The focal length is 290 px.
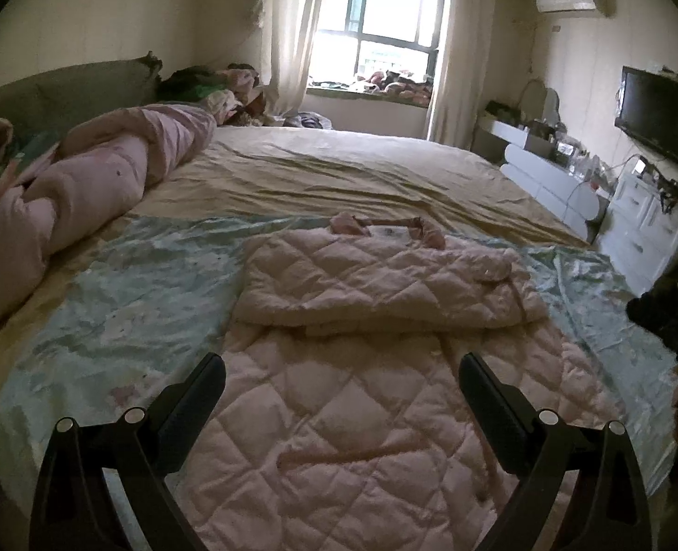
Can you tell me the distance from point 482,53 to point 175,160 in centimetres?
288.9

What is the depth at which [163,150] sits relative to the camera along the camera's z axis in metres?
0.731

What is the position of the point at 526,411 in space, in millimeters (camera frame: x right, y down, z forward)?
(58, 42, 68)

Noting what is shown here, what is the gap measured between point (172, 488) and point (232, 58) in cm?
302.1

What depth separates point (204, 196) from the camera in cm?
72.9

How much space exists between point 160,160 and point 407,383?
93.0cm

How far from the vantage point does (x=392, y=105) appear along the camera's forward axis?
8.005 ft

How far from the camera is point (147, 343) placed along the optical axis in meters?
0.343

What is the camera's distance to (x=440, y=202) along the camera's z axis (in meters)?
0.803

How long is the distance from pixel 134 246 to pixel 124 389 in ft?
1.181

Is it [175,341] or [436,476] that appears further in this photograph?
[175,341]

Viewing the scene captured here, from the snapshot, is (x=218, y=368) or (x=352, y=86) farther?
(x=352, y=86)

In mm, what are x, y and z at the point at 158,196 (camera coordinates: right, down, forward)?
(-547, -239, 722)

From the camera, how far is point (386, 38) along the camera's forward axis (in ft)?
8.036

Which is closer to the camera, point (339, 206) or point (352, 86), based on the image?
point (339, 206)

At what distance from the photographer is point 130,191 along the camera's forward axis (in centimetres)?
62.0

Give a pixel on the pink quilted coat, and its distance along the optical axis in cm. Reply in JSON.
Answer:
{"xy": [378, 401], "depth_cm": 28.2}

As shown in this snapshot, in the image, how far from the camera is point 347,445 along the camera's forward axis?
9.31 inches
